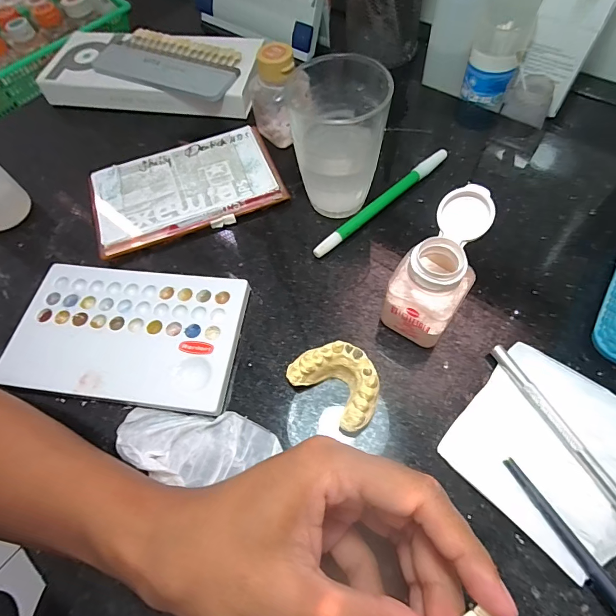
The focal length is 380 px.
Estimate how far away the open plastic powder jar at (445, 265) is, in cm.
23.0
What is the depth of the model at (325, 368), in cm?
23.0
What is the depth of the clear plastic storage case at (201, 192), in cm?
31.9
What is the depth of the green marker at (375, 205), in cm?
30.2
